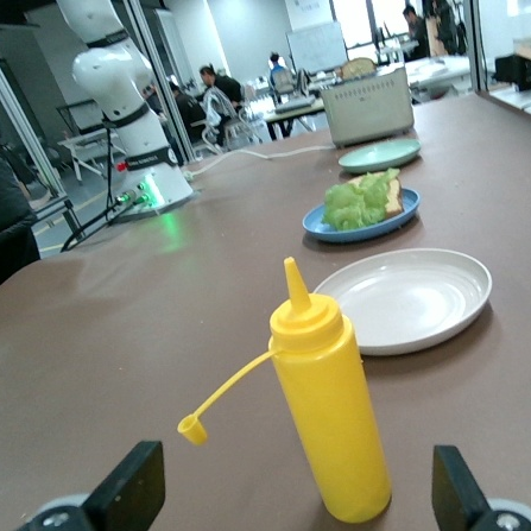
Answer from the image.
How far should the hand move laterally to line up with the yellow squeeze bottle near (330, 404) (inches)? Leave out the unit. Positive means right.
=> 0.4
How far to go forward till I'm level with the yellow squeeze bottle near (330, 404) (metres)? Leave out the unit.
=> 0.079
